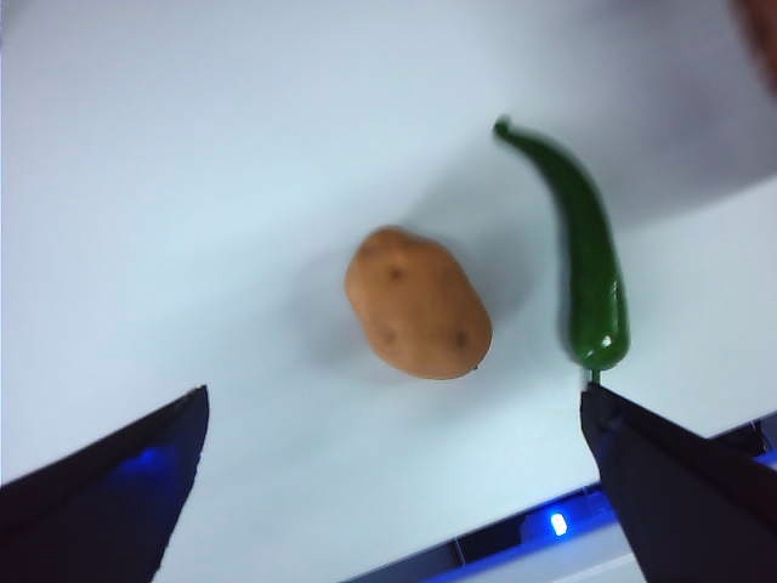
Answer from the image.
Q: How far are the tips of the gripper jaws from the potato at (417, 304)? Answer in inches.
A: 5.5 inches
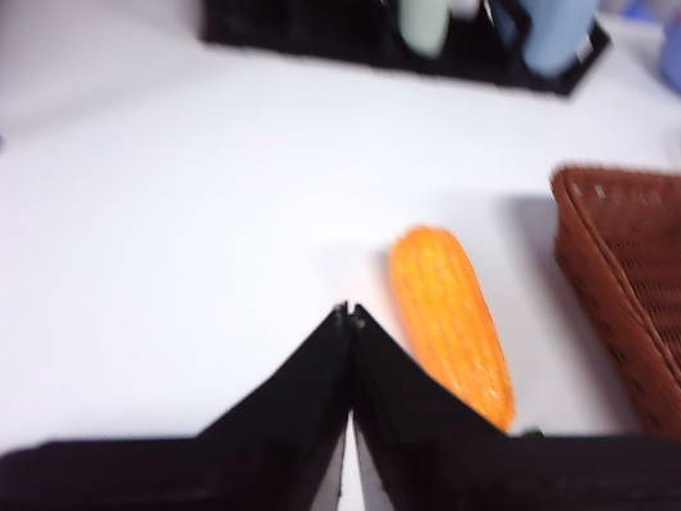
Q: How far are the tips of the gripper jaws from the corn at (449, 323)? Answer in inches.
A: 8.2 inches
